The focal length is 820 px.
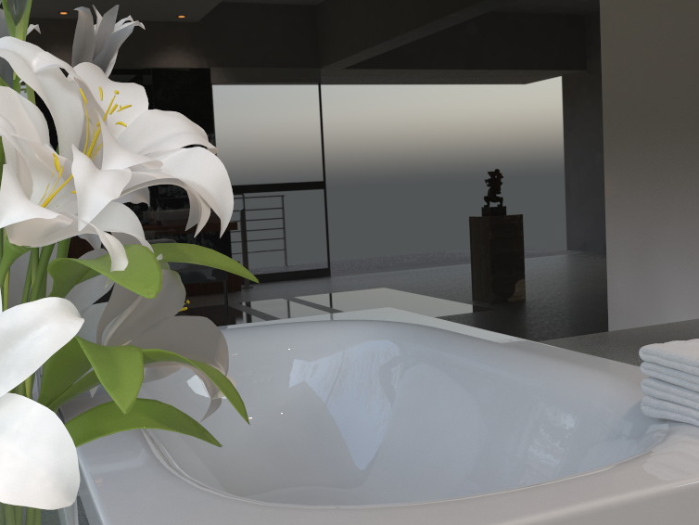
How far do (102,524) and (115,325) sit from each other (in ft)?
1.79

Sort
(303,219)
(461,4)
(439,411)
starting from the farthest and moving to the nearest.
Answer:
(461,4) > (303,219) > (439,411)

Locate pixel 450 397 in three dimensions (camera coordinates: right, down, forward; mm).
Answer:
(295, 396, 2432)

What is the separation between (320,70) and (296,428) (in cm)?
219

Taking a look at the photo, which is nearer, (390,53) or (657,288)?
(390,53)

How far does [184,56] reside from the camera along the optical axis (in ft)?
13.2

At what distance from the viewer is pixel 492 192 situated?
4799 mm

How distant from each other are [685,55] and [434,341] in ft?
12.1

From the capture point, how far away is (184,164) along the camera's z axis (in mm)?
665

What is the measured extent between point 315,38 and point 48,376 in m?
3.81

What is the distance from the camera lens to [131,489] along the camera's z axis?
1331 millimetres

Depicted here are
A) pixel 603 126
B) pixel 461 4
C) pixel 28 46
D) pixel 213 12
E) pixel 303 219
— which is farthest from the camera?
pixel 603 126

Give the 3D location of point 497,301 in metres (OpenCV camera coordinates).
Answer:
(0.87, 0.23, 4.86)

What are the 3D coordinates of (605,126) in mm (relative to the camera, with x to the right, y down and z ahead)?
(1573, -835, 5109)

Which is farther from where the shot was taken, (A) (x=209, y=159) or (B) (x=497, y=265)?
(B) (x=497, y=265)

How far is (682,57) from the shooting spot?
5.33 m

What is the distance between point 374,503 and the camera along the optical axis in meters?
2.47

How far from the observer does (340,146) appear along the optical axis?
14.4ft

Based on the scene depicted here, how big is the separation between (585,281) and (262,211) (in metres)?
2.13

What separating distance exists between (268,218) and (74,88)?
11.7ft

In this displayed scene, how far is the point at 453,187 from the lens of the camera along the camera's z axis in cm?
469

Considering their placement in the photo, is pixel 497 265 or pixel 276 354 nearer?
pixel 276 354

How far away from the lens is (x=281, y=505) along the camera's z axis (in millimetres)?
1243
